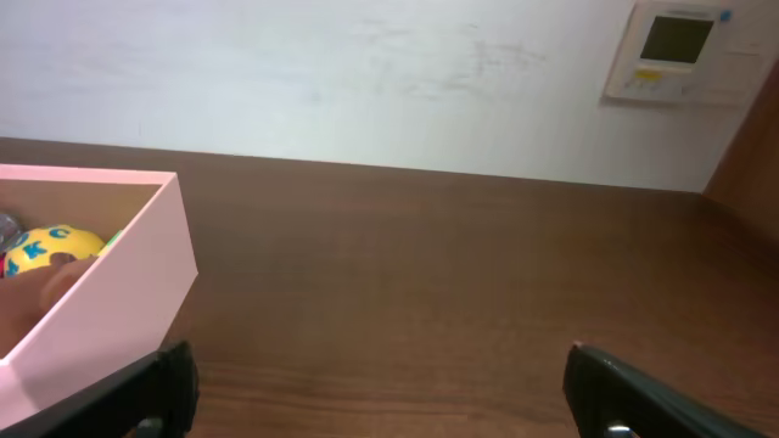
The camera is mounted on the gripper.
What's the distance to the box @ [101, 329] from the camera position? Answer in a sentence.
The box sits 8.7 inches from the camera.
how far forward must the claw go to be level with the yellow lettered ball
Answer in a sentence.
The fingertips would come level with the yellow lettered ball after a forward move of 7.2 inches.
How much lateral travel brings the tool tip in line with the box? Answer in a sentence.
I need to move sideways to line up with the box, and the move is 6.3 inches to the left.
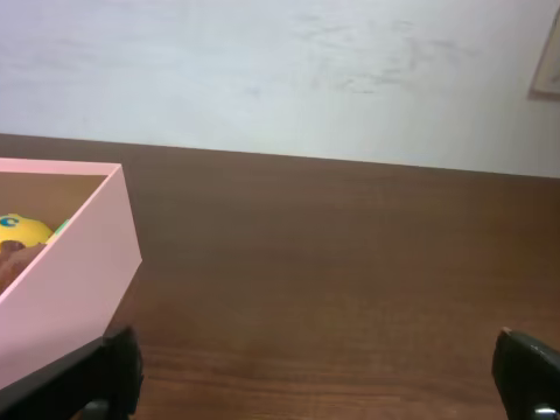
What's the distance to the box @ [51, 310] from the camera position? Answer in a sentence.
The box sits 8.8 inches from the camera.
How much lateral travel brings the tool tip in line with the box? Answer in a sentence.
I need to move sideways to line up with the box, and the move is 6.3 inches to the left.
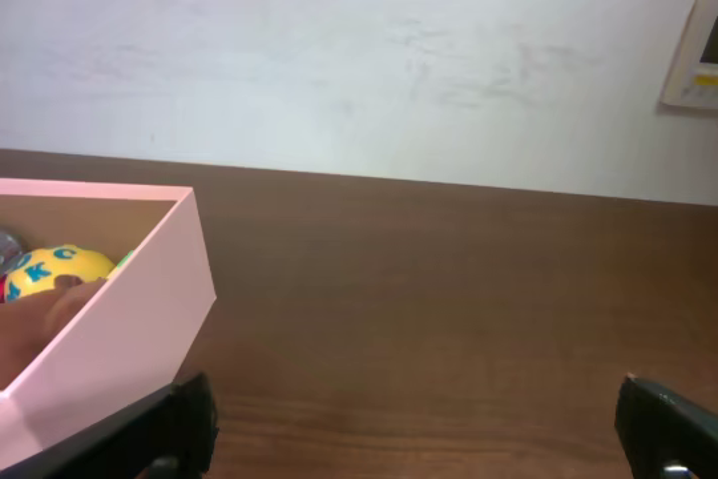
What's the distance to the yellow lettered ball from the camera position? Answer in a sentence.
The yellow lettered ball sits 11.1 inches from the camera.
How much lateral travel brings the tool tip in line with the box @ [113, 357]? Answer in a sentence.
I need to move sideways to line up with the box, and the move is 6.4 inches to the left.
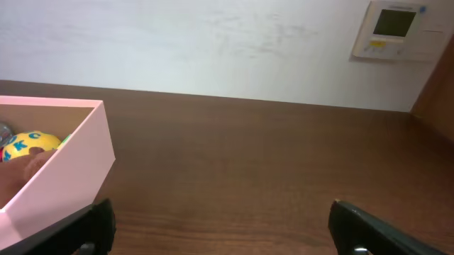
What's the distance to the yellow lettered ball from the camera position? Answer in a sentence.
The yellow lettered ball sits 11.3 inches from the camera.
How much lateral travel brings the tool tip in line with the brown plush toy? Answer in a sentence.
I need to move sideways to line up with the brown plush toy, and the move is 8.1 inches to the left.
